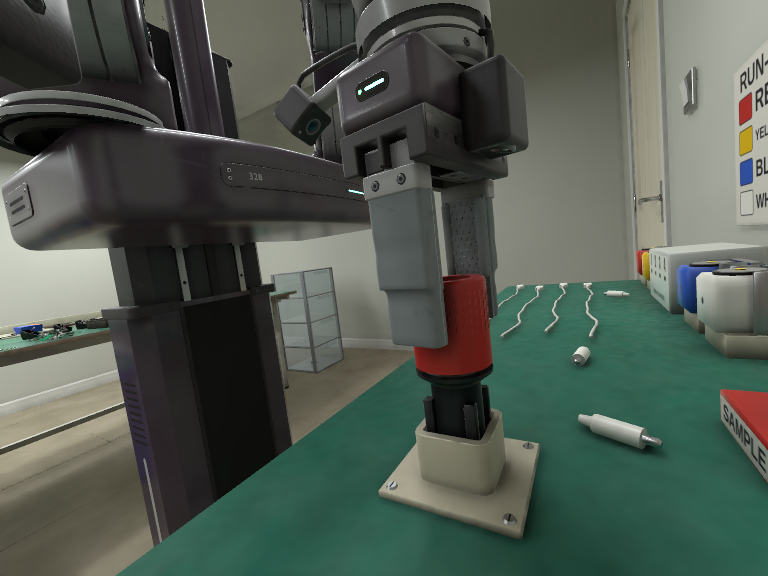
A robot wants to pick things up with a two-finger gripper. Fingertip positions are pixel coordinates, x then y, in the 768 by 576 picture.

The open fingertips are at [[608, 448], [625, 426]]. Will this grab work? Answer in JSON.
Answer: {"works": true}

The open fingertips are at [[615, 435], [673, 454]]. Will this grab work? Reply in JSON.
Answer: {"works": false, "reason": "finger_hits_object"}

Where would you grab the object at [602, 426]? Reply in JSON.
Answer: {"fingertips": [[588, 452], [615, 416]]}

